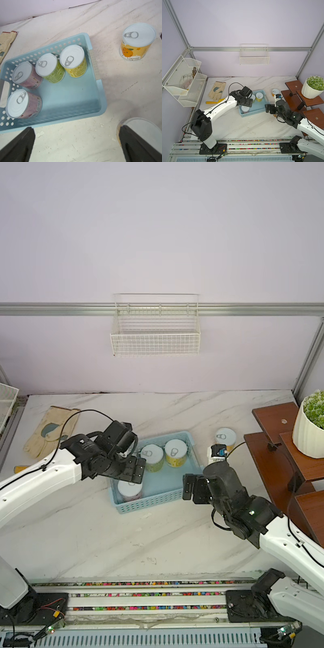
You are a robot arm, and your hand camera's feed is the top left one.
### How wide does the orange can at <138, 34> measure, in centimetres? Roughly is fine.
That'd be about 8 centimetres.

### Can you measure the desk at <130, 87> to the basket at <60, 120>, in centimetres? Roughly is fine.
Around 20 centimetres.

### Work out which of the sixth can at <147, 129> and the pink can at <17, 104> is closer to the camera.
The sixth can is the nearer one.

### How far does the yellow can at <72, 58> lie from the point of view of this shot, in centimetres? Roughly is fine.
Somewhere near 26 centimetres.

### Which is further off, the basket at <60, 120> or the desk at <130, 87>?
The desk.

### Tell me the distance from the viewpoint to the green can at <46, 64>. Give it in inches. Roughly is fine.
Somewhere near 11 inches.

